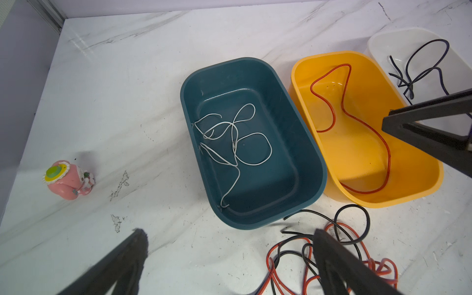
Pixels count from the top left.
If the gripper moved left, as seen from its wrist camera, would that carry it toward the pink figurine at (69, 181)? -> yes
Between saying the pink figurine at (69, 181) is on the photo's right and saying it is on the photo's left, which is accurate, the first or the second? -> the second
